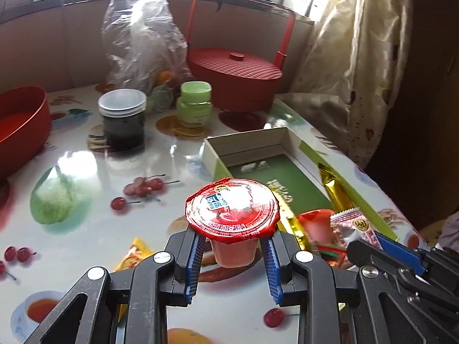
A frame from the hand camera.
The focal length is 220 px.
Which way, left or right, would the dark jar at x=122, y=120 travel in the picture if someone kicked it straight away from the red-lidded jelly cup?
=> left
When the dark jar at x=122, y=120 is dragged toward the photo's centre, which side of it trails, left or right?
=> left
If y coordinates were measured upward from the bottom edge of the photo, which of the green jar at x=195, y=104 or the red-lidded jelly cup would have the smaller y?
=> the red-lidded jelly cup
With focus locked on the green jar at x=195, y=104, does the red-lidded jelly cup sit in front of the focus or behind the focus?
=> in front of the focus
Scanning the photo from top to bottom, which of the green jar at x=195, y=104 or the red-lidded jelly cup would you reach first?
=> the green jar
